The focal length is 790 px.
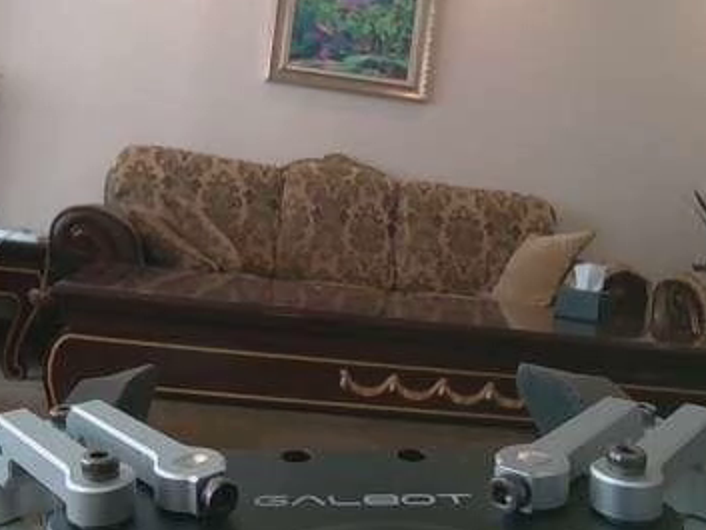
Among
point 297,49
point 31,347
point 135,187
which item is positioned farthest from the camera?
point 297,49

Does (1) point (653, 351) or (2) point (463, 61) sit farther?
(2) point (463, 61)

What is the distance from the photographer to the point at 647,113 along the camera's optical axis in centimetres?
420.3

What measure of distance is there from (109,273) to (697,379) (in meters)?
1.44

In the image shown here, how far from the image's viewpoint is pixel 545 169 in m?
4.11

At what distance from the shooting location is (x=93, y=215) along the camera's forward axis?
280.6cm

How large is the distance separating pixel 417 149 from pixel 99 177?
5.127 ft

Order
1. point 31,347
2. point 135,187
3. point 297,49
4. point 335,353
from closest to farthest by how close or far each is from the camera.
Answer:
point 335,353 → point 31,347 → point 135,187 → point 297,49

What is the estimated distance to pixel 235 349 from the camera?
5.538 ft

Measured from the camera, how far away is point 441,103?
3.98 meters

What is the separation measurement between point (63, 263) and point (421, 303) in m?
1.34

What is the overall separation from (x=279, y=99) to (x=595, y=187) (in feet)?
5.55

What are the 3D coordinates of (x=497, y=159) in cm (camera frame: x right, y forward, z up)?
(72.5, 405.3, 54.2)

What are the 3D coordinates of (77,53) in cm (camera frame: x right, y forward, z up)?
(-131.5, 361.9, 100.9)

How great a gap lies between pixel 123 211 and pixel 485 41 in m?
2.10

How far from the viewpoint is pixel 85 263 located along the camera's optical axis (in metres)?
2.77

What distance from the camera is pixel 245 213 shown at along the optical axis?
11.486ft

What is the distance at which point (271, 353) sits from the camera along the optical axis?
67.07 inches

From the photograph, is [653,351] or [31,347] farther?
[31,347]

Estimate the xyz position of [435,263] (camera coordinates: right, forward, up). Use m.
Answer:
(0.364, 3.630, 0.014)

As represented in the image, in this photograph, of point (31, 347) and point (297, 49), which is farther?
point (297, 49)

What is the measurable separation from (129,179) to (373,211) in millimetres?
1105

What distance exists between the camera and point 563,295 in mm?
2259
